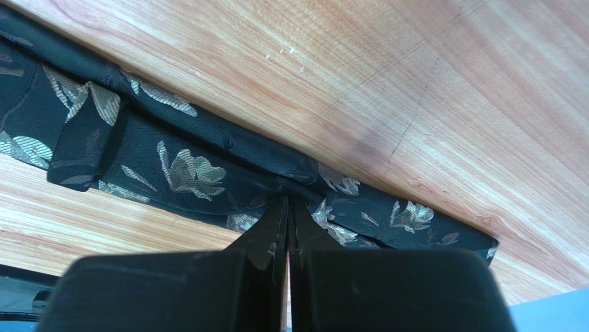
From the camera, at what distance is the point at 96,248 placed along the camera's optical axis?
207 millimetres

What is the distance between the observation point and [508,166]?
131 millimetres

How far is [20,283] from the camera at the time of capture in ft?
0.850

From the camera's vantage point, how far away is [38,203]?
166 mm

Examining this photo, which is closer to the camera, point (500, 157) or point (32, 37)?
point (32, 37)

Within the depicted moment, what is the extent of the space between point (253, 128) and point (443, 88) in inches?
2.83

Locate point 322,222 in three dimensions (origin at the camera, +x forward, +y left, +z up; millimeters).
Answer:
(148, -16, -29)

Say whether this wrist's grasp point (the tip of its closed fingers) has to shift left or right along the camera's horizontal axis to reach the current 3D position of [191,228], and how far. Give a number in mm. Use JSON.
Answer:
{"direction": "left", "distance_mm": 61}

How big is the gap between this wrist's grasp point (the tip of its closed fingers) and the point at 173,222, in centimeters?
7.7

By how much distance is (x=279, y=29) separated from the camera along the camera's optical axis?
91 mm

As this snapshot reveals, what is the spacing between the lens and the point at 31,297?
27.2 centimetres

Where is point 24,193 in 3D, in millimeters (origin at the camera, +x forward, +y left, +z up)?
(161, 146, -16)

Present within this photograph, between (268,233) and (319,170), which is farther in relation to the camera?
(319,170)

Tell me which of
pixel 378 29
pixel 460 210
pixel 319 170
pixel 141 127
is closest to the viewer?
pixel 378 29

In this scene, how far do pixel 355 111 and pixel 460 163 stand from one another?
0.189ft

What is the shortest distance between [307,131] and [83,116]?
0.082 meters

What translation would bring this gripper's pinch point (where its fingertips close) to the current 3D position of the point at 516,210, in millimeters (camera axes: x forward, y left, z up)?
(6, -120, -7)

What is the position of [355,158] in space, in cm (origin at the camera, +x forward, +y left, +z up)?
(13.1, -2.8, 0.3)

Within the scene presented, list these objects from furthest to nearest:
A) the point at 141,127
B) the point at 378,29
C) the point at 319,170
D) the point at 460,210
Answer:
the point at 460,210, the point at 319,170, the point at 141,127, the point at 378,29

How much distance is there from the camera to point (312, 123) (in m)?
0.117

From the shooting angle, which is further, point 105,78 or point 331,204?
point 331,204

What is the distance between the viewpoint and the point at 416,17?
87 mm

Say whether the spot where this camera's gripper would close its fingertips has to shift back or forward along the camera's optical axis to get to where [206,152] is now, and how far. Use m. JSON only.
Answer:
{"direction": "back", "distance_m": 0.030}

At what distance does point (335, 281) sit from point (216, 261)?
0.013m

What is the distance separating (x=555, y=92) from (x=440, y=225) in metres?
0.082

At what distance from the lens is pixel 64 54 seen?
9.6 cm
